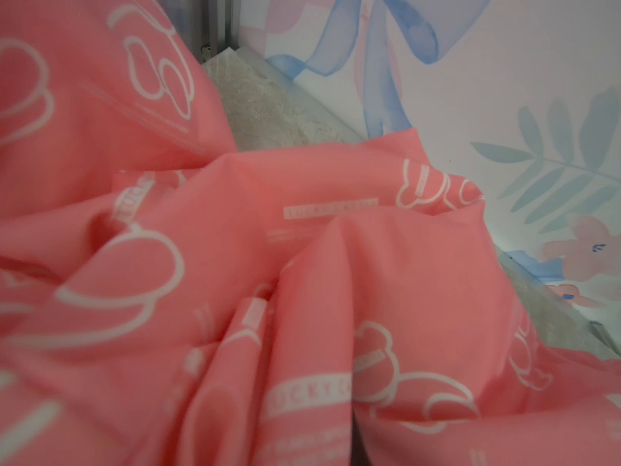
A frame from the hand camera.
> Find the real distance, not the image one, between pixel [347, 406] and pixel [135, 93]. Measure in inches. Just the number.
4.7
> in the picture how much farther away pixel [403, 41] is than pixel [135, 93]
Measure in inches. Just the number.
3.9
> Looking at this photo, what's the depth of pixel [605, 56] in inches? Just the number.
5.9
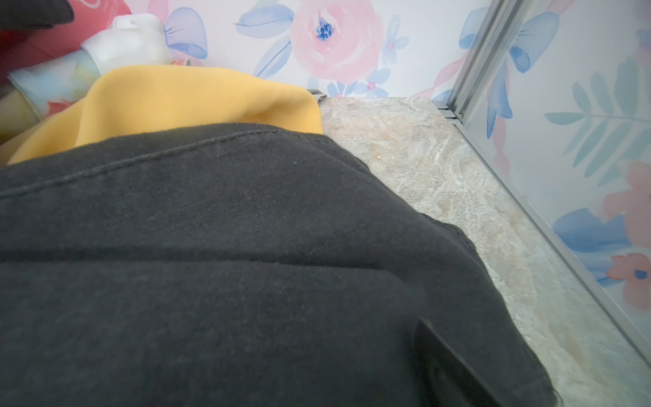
> Find the real distance, not the image one, between pixel [510, 159] and pixel [546, 143]. Measure in inches. Just the number.
1.9
> in the picture how much farther away pixel [510, 159] is than pixel [69, 221]
Measure in inches. Just the number.
10.2
> Looking at this photo, what's the depth of pixel [546, 143] in inches? Just the number.
11.4
